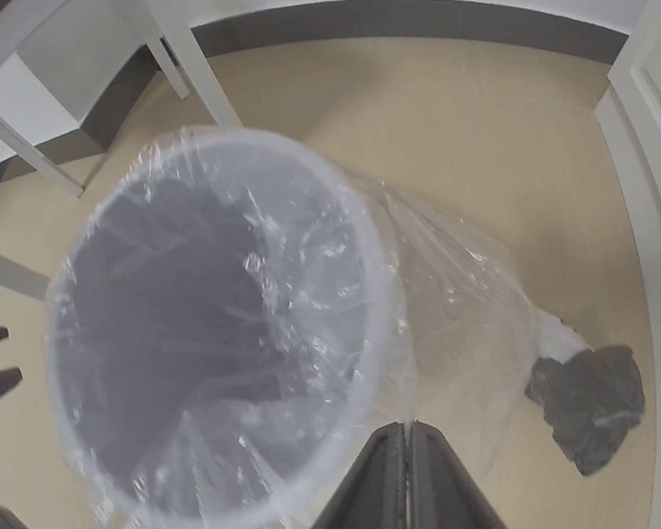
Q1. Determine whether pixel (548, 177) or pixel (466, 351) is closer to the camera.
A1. Pixel (466, 351).

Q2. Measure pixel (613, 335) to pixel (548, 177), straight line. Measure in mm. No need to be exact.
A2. approx 258 millimetres

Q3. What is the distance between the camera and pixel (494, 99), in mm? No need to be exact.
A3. I'd estimate 449 millimetres.

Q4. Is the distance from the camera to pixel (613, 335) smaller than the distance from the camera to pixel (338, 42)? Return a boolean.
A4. True

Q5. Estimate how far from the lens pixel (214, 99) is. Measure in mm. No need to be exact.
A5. It's 337 millimetres away.

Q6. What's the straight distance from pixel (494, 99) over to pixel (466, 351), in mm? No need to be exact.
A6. Straight line: 453 millimetres.

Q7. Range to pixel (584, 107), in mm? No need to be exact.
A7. Looks like 403 millimetres.

